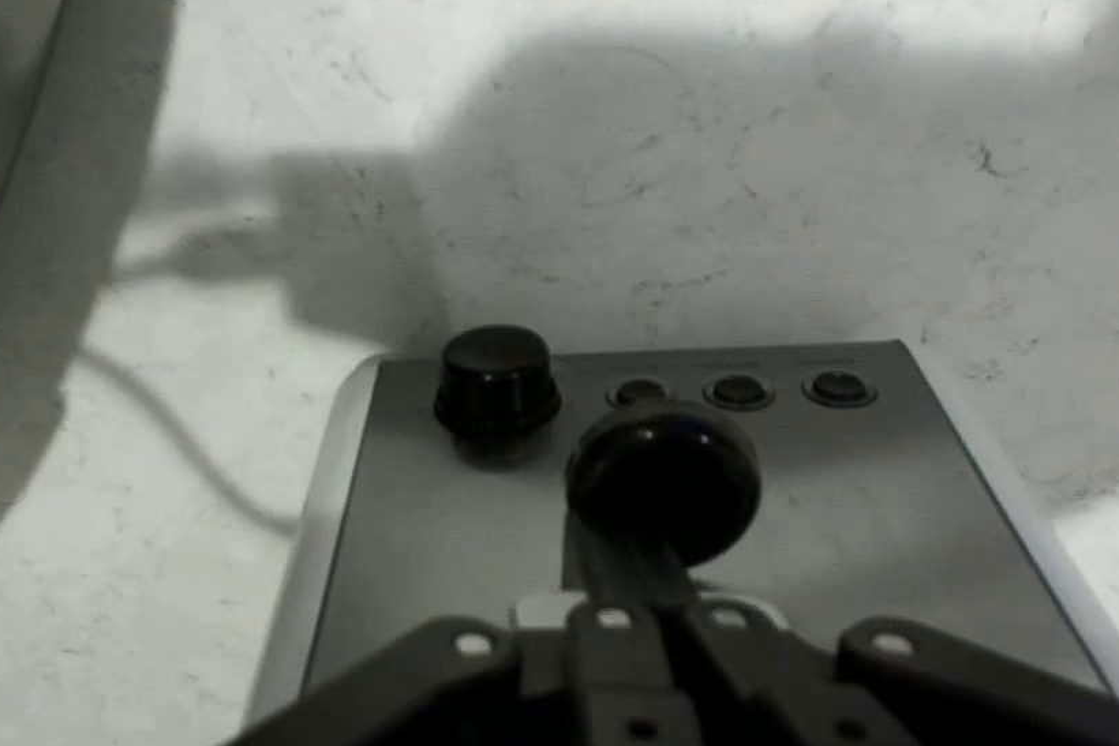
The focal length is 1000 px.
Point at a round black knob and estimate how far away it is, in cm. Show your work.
Location: (500, 398)
Opposite edges: (478, 327), (506, 439)
Apparent span = sqrt((506 - 478)^2 + (439 - 327)^2) = 115 px
Physical span: about 2.7 cm
Depth = focal length * physical span / apparent span = 1000 * 2.7 / 115 = 23.5 cm
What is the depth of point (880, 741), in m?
0.096
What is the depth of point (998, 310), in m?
0.265
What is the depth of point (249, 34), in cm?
23.8
